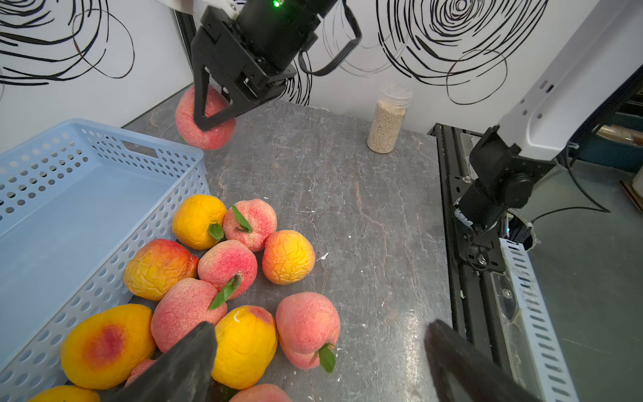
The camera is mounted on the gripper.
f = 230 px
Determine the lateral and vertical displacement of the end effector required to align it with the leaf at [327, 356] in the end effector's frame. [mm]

right by 7 mm, then down by 122 mm

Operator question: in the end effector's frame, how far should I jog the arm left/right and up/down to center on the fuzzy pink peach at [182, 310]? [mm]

left by 133 mm, then down by 98 mm

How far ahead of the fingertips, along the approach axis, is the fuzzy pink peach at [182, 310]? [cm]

9 cm

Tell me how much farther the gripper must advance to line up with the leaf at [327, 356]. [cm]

6 cm

